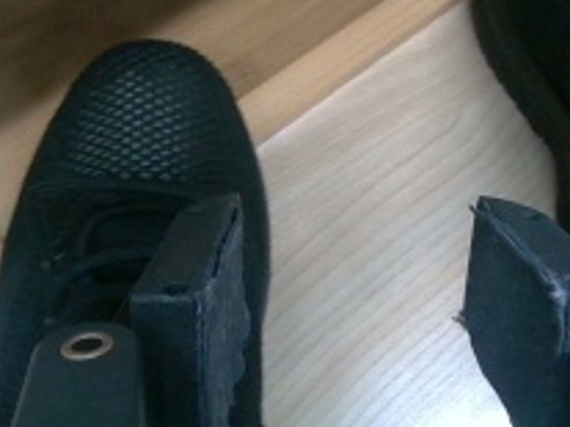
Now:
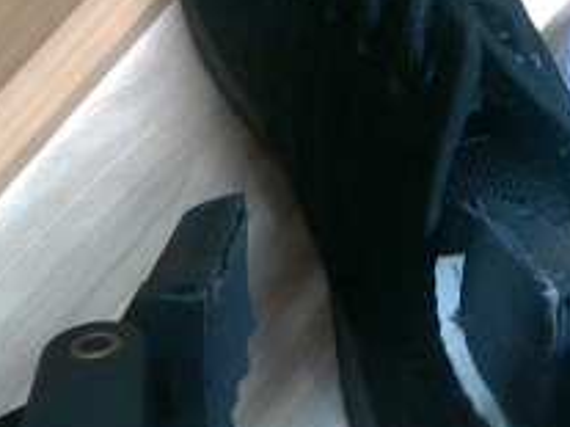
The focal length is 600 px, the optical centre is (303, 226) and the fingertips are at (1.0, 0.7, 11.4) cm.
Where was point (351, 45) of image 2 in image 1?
out of view
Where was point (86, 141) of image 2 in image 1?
[390, 78]
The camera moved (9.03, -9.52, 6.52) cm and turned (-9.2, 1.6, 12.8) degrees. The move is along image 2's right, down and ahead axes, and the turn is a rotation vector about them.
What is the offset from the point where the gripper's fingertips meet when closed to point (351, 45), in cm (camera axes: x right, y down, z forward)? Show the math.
Match in image 1: out of view, so can't triangulate
Depth by eye ≈ 12.4 cm
Right of the camera = (x − centre x) × depth ÷ focal length = (351 − 303) × 12.4 ÷ 600 = 1.0 cm
Down from the camera = (y − centre y) × depth ÷ focal length = (45 − 226) × 12.4 ÷ 600 = -3.7 cm
From the fingertips = (right, down, depth) − fingertips = (1.0, -3.7, 12.4) − (1.0, 0.7, 11.4) = (0.0, -4.4, 1.0) cm
Would the fingertips close on that exact spot? no
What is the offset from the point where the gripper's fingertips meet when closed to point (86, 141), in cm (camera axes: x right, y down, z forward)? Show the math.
Match in image 1: (390, 78)
Lens distortion: small
Corrected for the turn = (390, 78) rotated by (9.2, -1.6, -12.8) degrees = (330, -43)
Shift in x = 330 − 86 = 244 px
Pixels from centre = 330 − 303 = 27 px
Depth = (focal length × move right − pixels from centre × move ahead) ÷ shift = (600 × 9.03 − 27 × 6.52) ÷ 244 = (5418 − 176.04) ÷ 244 = 5241.96 ÷ 244 = 21.5 cm
Right of the camera = (x − centre x) × depth ÷ focal length = (86 − 303) × 21.5 ÷ 600 = -7.8 cm
Down from the camera = (y − centre y) × depth ÷ focal length = (141 − 226) × 21.5 ÷ 600 = -3.0 cm
From the fingertips = (right, down, depth) − fingertips = (-7.8, -3.0, 21.5) − (1.0, 0.7, 11.4) = (-8.8, -3.7, 10.1) cm
Would the fingertips close on that exact spot? no
